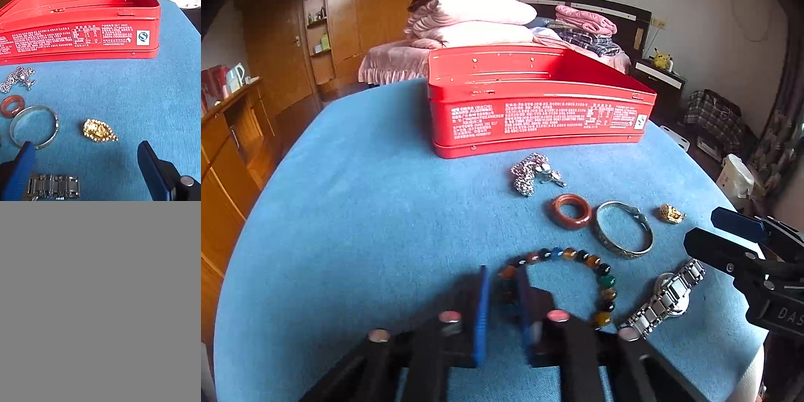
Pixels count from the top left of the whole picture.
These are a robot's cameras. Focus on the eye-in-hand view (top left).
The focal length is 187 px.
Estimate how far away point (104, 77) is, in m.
0.208
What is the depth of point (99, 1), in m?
0.382
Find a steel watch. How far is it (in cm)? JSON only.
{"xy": [54, 188], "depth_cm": 12.0}
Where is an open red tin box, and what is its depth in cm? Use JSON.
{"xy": [74, 36], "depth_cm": 21.6}
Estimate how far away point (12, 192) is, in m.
0.070
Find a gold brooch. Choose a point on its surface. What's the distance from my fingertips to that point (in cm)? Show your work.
Where the fingertips would meet: at (88, 150), depth ≈ 12.9 cm
Gold brooch: at (99, 131), depth ≈ 15.5 cm
Forward = object depth - fingertip depth = 15.5 - 12.9 = 2.6 cm
Right of the fingertips ≈ 1.0 cm
Down from the fingertips ≈ -0.9 cm
Total distance = √(forward² + right² + down²) = √(2.6² + 1.0² + (-0.9)²) = 2.9 cm
